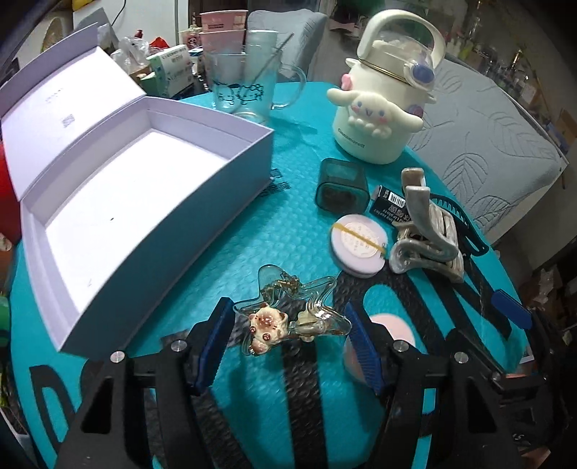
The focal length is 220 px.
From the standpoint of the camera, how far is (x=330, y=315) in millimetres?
102

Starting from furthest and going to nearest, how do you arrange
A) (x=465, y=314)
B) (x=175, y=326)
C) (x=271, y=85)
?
(x=271, y=85)
(x=465, y=314)
(x=175, y=326)

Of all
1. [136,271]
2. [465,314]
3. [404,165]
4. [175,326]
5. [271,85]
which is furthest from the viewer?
[404,165]

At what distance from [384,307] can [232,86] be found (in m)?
0.26

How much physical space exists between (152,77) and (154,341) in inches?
15.61

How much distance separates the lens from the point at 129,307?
0.362 ft

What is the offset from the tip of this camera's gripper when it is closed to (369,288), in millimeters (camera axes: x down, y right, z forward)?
(0, 66, 35)

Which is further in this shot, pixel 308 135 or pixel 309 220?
pixel 308 135

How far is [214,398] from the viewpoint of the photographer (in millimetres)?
113

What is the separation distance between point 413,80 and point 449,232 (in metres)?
0.14

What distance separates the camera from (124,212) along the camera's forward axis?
0.568 feet

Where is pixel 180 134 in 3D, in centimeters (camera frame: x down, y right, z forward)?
(-13.7, -13.2, 22.8)

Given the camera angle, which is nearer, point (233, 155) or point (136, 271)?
point (136, 271)

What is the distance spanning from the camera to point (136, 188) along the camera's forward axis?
189mm

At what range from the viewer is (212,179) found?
132mm

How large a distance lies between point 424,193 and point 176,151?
0.26m

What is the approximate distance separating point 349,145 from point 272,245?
15.4 centimetres

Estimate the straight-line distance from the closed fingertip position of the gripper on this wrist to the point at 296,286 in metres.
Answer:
0.02

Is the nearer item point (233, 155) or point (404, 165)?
point (233, 155)

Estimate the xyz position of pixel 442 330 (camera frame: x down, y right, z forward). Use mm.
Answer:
(76, 137, 150)

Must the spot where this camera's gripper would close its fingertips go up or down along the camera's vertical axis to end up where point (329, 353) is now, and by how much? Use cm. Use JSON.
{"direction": "down", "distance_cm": 4.0}

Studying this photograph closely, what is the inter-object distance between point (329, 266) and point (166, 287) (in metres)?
0.13

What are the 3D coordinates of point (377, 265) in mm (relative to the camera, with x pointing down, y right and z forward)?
(17, 71, 164)

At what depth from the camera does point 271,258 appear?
0.17m

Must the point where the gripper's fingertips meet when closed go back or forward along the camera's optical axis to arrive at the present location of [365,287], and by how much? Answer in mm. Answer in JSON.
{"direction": "forward", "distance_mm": 35}

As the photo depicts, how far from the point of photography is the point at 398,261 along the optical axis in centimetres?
16.8

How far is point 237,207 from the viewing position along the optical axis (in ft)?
0.59
